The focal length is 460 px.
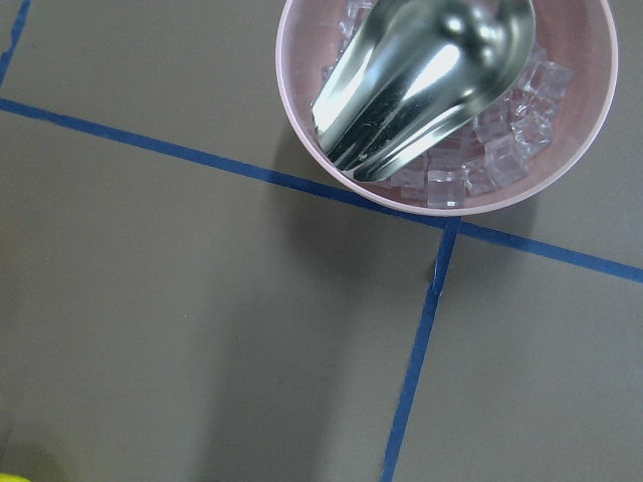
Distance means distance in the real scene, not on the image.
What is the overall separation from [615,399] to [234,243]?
0.307 m

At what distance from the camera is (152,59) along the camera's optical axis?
0.394 m

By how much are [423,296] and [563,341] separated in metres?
0.107

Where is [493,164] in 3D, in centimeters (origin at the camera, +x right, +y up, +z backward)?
(11.5, 5.1, -31.2)

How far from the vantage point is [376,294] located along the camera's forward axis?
0.358 m

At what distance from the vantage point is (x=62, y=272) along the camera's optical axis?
1.231ft

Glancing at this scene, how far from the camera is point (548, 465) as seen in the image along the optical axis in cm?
33.5

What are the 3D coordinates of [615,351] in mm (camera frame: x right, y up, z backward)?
(216, -83, -342)

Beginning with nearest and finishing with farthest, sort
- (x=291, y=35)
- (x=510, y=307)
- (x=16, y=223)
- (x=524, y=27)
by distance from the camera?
(x=524, y=27) < (x=291, y=35) < (x=510, y=307) < (x=16, y=223)

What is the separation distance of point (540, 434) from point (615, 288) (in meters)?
0.122

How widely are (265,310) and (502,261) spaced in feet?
0.611

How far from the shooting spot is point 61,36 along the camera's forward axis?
0.402m

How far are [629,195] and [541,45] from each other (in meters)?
0.135

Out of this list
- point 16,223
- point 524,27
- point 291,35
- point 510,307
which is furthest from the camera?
point 16,223

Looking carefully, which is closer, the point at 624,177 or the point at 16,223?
the point at 624,177

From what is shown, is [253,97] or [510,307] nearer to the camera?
[510,307]

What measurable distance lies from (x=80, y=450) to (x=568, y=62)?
0.451 metres

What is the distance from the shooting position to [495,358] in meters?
0.347

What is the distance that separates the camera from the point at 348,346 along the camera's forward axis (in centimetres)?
35.4

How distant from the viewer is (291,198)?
371 mm

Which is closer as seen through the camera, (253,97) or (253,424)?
(253,424)

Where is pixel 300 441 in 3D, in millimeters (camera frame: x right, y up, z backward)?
(-16, -151, -348)

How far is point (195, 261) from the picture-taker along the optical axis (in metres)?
0.370
